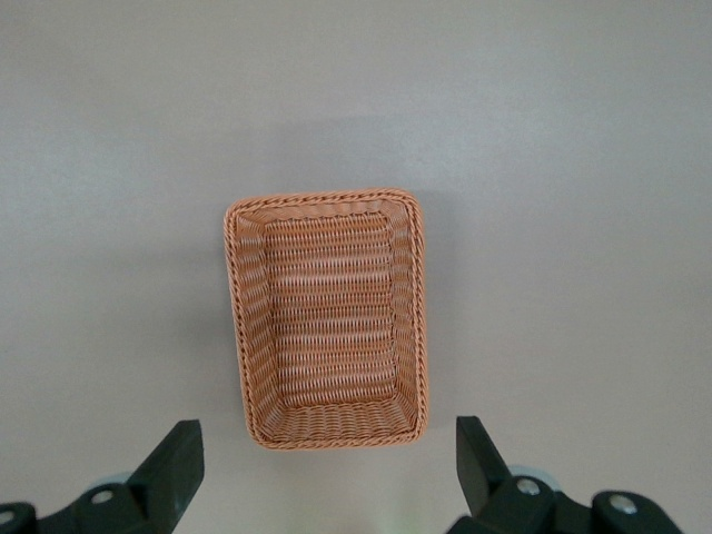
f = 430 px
Input: From where the camera sits, does the basket @ (328,317) lie nearer than the surface at (493,485)? (Y/N)
Output: N
Input: Report the depth value at the surface at (250,161).
Output: 0.574 metres
Input: How far does the basket @ (328,317) sit from the surface at (446,141)?
Output: 0.285 metres
Input: Please report the distance between the lens and the surface at (446,141).
Output: 0.565 metres
